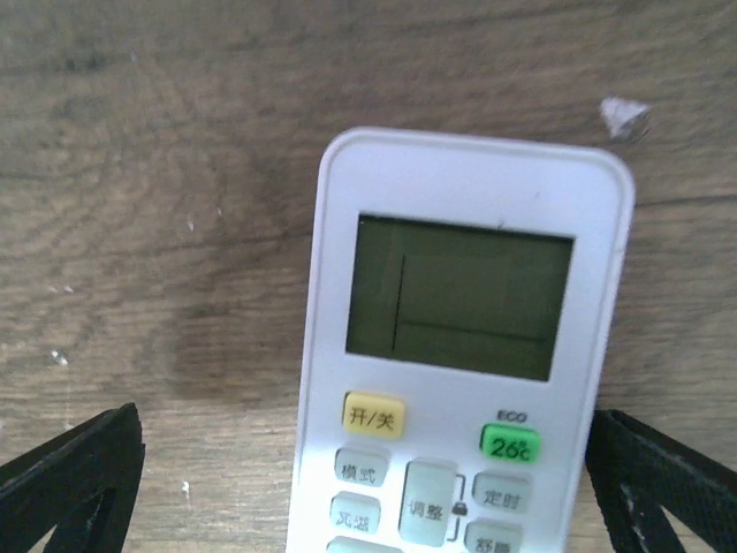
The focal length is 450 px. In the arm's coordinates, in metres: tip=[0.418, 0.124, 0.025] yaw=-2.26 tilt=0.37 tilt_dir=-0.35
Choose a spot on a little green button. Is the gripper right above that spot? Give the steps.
Little green button: pixel (504, 442)
Spot straight below the gripper: (373, 438)
Offset right in the picture: about 0.025 m
Offset up in the picture: about 0.005 m
Picture right, in the arm's axes = (cos(yaw), sin(yaw)) = (cos(-2.26), sin(-2.26)) = (-0.636, -0.772)
Picture up, in the arm's axes = (-sin(yaw), cos(yaw)) = (0.772, -0.636)
Move = offset right * picture right + offset up * picture up = 0.025 * (-0.636, -0.772) + 0.005 * (0.772, -0.636) = (-0.012, -0.022) m
Target = tip + move = (0.418, 0.124) + (-0.012, -0.022) = (0.406, 0.102) m
Length of the move = sqrt((-0.012)^2 + (-0.022)^2) = 0.025 m
Lined up (within 0.02 m)? 0.025 >= 0.02, so no
